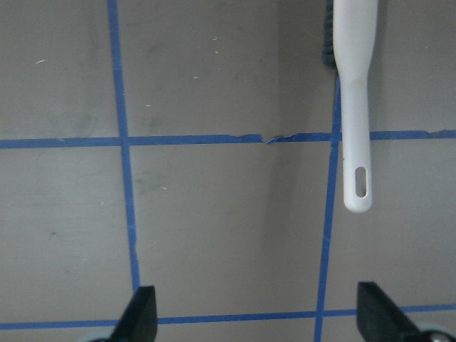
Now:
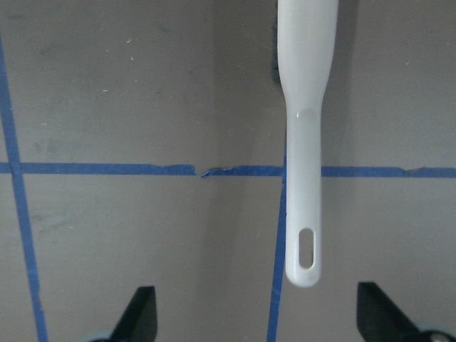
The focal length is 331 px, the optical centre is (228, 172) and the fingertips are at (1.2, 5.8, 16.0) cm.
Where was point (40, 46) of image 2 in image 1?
[149, 46]
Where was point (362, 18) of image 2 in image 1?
[391, 14]
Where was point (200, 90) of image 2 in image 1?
[267, 74]
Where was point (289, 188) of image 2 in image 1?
[346, 139]
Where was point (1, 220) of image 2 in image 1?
[111, 184]
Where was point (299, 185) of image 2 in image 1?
[353, 135]
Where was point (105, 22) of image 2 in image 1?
[197, 26]
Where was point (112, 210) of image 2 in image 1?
[196, 173]
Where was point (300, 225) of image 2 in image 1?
[355, 165]
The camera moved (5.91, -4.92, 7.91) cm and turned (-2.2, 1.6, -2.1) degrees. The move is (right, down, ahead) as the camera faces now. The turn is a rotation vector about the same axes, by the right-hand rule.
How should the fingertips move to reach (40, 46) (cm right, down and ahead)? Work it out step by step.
Match in image 1: (149, 46)
Lens distortion: small
With the camera's turn undone = (149, 46) rotated by (2.2, -1.6, 2.1) degrees = (143, 27)
Disparity in x = 143 - 40 = 103 px
Pixels from centre = 143 - 228 = -85 px
Depth = (focal length * move right - pixels from centre * move ahead) / disparity = (331 * 5.91 - (-85) * 7.91) / 103 = (1956.21 - (-672.35)) / 103 = 2628.56 / 103 = 25.5 cm
Right of the camera = (x - centre x) * depth / focal length = (40 - 228) * 25.5 / 331 = -14.5 cm
Down from the camera = (y - centre y) * depth / focal length = (46 - 172) * 25.5 / 331 = -9.7 cm
From the fingertips = (right, down, depth) - fingertips = (-14.5, -9.7, 25.5) - (1.2, 5.8, 16.0) = (-15.7, -15.5, 9.5) cm
Is that point where the fingertips would close? no
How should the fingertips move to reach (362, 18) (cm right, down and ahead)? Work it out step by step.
Match in image 1: (391, 14)
Lens distortion: small
With the camera's turn undone = (391, 14) rotated by (2.2, -1.6, 2.1) degrees = (389, 6)
Disparity in x = 389 - 362 = 27 px
Pixels from centre = 389 - 228 = 161 px
Depth = (focal length * move right - pixels from centre * move ahead) / disparity = (331 * 5.91 - 161 * 7.91) / 27 = (1956.21 - 1273.51) / 27 = 682.7 / 27 = 25.3 cm
Right of the camera = (x - centre x) * depth / focal length = (362 - 228) * 25.3 / 331 = 10.2 cm
Down from the camera = (y - centre y) * depth / focal length = (18 - 172) * 25.3 / 331 = -11.8 cm
From the fingertips = (right, down, depth) - fingertips = (10.2, -11.8, 25.3) - (1.2, 5.8, 16.0) = (9.0, -17.6, 9.3) cm
Is that point where the fingertips would close? no
